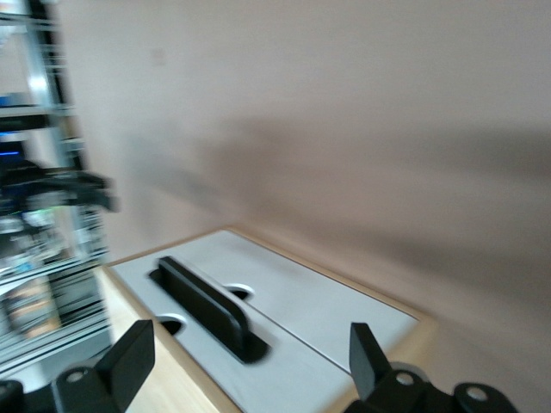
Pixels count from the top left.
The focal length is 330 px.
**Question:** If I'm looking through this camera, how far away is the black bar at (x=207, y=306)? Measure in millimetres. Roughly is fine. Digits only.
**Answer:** 293

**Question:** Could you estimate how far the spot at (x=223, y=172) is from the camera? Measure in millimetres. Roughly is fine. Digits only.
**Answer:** 516

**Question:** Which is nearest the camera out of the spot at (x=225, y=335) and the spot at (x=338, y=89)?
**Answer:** spot at (x=225, y=335)

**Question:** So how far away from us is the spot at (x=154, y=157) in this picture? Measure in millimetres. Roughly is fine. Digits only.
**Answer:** 685

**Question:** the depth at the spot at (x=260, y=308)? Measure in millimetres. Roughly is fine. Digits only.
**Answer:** 321

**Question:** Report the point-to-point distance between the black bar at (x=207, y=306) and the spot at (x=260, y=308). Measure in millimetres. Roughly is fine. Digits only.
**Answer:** 54

